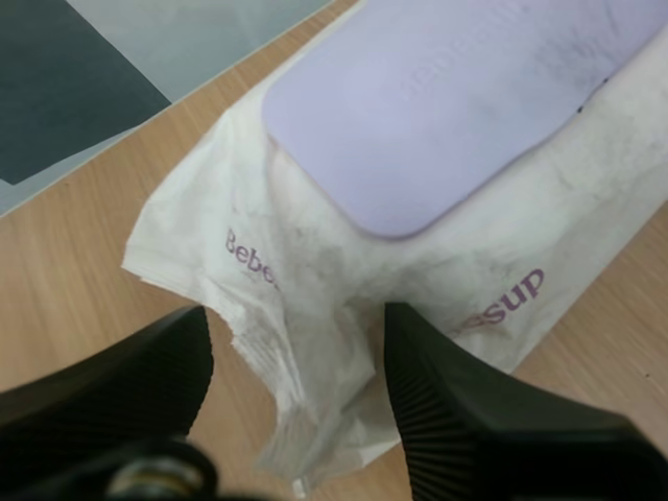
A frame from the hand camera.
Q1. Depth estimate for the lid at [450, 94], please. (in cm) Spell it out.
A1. eleven centimetres

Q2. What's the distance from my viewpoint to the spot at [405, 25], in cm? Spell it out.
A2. twelve centimetres

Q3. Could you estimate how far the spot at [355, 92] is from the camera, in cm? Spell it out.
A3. eleven centimetres

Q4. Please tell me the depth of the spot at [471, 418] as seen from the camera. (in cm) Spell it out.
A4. six centimetres

